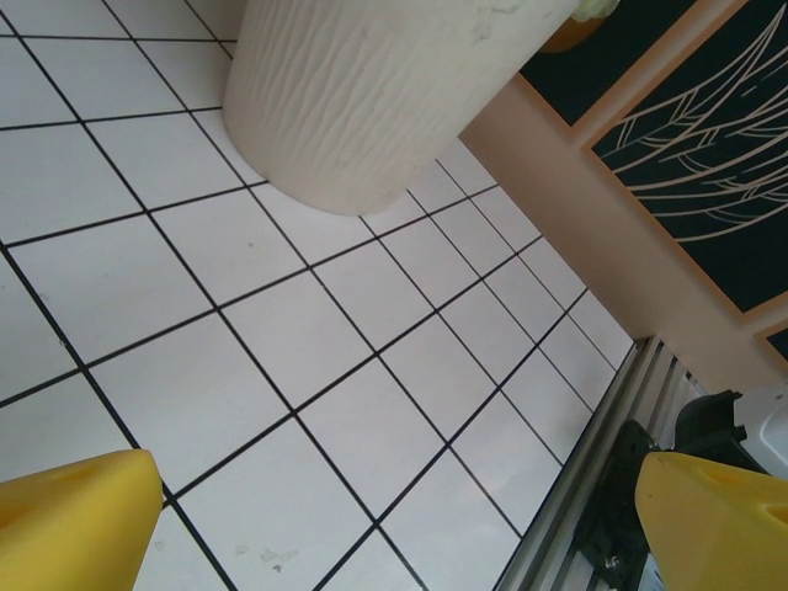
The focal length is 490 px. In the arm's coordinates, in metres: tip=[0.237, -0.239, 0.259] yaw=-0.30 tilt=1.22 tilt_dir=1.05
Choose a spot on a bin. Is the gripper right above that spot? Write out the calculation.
Bin: pixel (371, 100)
Spot straight below the gripper: below the picture
Gap right in the picture ~ 0.035 m
Gap up in the picture ~ 0.332 m
Picture right, in the arm's axes = (cos(yaw), sin(yaw)) = (cos(-0.30), sin(-0.30)) = (0.955, -0.296)
Picture up, in the arm's axes = (-sin(yaw), cos(yaw)) = (0.296, 0.955)
Move = gap right * picture right + gap up * picture up = 0.035 * (0.955, -0.296) + 0.332 * (0.296, 0.955) = (0.132, 0.307) m
Goal = tip + move = (0.237, -0.239) + (0.132, 0.307) = (0.369, 0.068) m
Distance to move = sqrt(0.132**2 + 0.307**2) = 0.334 m
Lined up (within 0.02 m)? 0.334 >= 0.02, so no
